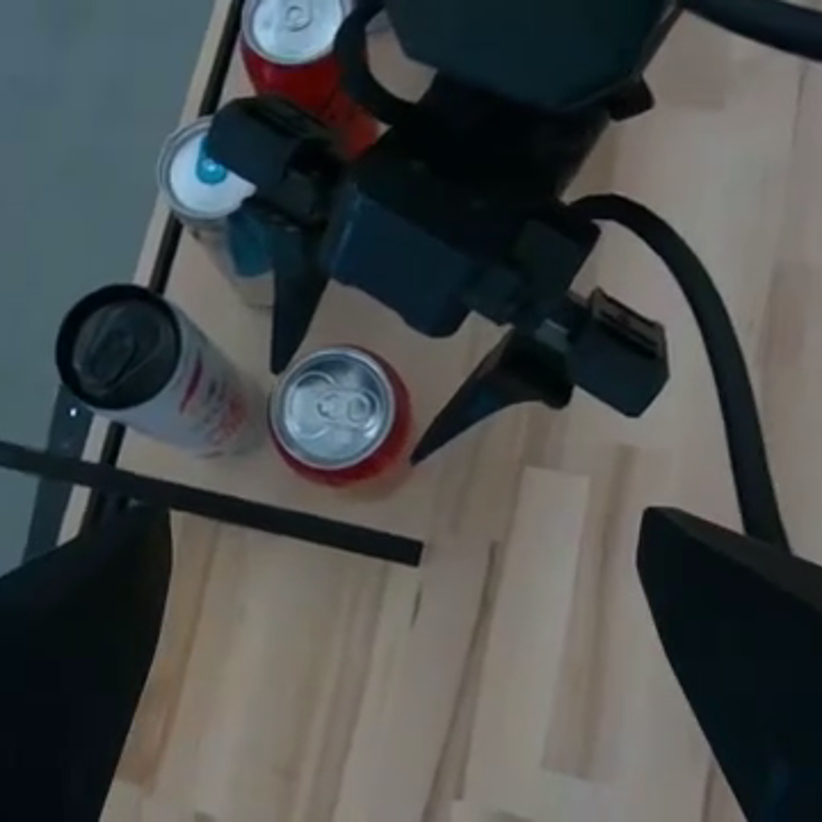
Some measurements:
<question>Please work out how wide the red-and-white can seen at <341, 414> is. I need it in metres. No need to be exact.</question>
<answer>0.06</answer>
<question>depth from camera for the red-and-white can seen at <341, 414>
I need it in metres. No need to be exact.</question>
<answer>0.32</answer>
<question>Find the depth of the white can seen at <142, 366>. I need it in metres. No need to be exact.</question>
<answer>0.30</answer>
